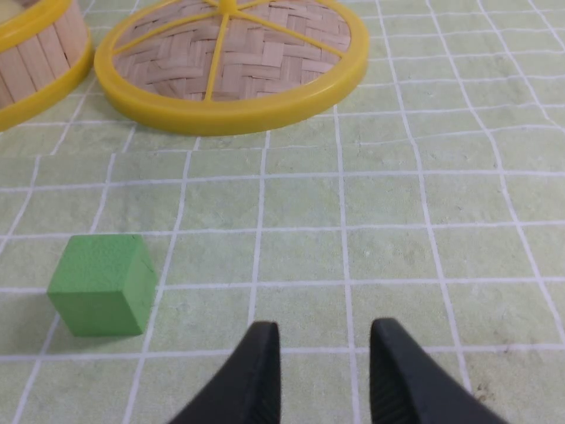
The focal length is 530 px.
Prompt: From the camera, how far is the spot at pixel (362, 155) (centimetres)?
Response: about 34.4 centimetres

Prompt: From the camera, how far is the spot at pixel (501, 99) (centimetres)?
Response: about 38.6 centimetres

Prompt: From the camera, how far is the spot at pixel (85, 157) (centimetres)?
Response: about 36.5 centimetres

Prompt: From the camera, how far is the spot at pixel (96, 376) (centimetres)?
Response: about 24.4 centimetres

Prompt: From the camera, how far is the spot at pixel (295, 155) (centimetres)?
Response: about 35.0 centimetres

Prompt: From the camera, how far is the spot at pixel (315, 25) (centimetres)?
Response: about 43.7 centimetres

